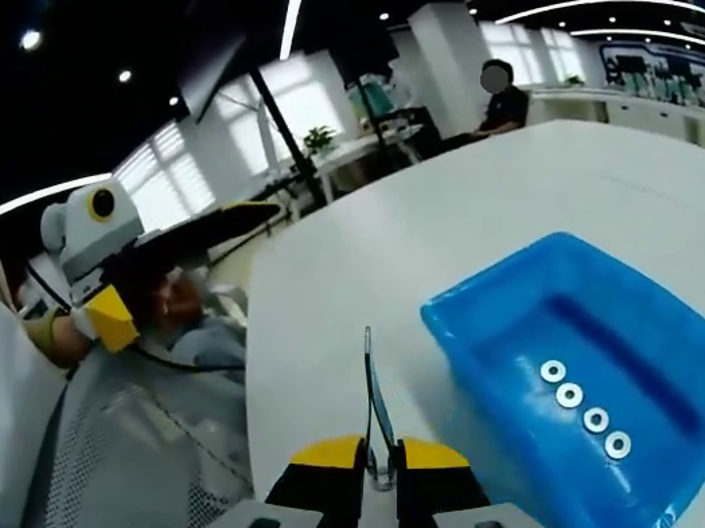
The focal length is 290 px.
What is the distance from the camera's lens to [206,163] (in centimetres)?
345.8

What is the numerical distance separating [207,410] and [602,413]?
0.296 meters

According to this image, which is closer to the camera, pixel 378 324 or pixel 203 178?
pixel 378 324

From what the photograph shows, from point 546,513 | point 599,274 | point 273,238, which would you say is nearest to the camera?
point 546,513

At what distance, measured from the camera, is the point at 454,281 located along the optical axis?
253mm

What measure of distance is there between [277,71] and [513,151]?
3.970 metres

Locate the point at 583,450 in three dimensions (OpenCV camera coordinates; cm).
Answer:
(11.5, 9.0, 8.2)

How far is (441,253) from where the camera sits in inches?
11.90

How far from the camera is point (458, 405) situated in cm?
14.9

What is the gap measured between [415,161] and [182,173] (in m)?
3.249

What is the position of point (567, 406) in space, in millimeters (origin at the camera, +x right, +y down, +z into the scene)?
(117, 75, 107)

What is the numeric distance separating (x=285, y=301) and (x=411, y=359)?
8.34 inches

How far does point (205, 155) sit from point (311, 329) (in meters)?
4.089

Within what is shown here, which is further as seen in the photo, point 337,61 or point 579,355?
point 337,61

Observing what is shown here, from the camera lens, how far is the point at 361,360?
218mm

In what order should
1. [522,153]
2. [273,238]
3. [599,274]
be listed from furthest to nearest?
1. [273,238]
2. [522,153]
3. [599,274]

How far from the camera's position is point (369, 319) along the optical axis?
259 millimetres

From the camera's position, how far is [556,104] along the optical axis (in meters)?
2.143

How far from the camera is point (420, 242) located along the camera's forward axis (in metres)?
0.344

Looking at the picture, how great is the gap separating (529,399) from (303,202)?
2262mm

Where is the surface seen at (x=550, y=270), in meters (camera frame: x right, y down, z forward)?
(0.140, 0.001, 0.165)

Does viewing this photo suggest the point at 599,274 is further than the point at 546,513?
Yes

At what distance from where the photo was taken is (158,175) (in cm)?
329.9
